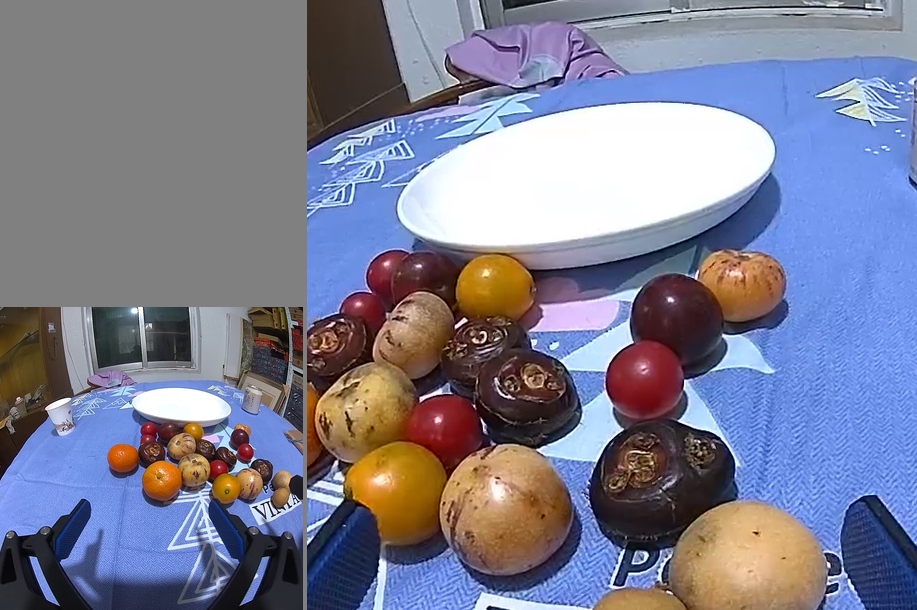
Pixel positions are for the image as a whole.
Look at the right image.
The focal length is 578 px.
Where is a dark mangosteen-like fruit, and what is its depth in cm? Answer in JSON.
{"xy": [661, 480], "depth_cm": 17.6}
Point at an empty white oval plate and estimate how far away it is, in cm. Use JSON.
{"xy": [586, 185], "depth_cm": 41.0}
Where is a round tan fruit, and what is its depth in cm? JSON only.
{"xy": [748, 586], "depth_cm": 13.7}
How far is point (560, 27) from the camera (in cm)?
113.1
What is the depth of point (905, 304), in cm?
25.8
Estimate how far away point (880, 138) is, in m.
0.435
